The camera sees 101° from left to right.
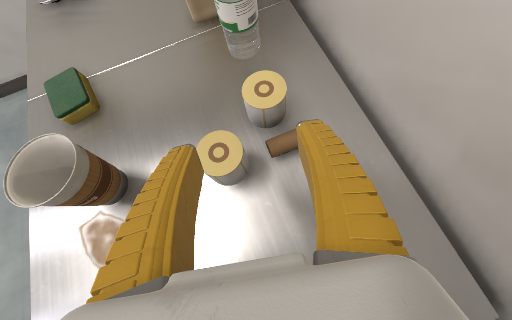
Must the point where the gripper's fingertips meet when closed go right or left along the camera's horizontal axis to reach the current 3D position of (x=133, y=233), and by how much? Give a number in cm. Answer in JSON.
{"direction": "left", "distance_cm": 4.2}

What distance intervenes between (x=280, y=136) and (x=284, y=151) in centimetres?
2.3

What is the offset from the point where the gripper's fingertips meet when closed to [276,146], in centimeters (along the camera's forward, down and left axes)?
(14.9, -1.3, -3.7)

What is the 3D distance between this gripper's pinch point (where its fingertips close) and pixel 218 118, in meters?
0.23

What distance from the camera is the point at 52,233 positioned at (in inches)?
13.42

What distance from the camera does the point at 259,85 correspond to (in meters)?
0.31

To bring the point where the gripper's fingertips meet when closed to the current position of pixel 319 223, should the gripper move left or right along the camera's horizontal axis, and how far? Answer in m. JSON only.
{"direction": "right", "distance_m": 0.028}

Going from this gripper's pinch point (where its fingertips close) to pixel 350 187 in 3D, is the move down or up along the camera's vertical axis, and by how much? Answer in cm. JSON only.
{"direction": "down", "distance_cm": 1.8}

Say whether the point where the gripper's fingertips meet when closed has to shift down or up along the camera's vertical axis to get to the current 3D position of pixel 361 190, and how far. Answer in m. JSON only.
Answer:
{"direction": "down", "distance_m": 0.019}

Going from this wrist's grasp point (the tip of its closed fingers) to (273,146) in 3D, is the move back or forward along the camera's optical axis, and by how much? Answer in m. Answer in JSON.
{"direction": "forward", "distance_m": 0.149}

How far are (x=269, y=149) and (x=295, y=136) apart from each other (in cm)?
4.3

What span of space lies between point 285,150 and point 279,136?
0.076 feet

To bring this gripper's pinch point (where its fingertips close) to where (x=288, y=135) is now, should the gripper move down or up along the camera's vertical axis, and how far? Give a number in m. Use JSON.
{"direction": "up", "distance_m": 0.029}

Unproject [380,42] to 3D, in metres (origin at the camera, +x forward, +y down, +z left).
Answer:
(0.281, -0.154, -0.164)

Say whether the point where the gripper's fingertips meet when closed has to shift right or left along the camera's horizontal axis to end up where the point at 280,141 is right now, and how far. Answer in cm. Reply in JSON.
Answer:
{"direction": "right", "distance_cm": 4.3}

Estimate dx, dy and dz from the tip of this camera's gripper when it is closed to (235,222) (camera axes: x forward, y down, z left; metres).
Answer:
(0.148, 0.100, 0.024)

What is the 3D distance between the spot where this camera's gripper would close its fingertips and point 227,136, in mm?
131

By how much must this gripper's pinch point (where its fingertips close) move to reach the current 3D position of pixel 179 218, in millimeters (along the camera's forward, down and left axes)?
(-71, 34, 29)

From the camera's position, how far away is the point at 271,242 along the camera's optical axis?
0.30m

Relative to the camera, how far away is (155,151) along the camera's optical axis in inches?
14.47
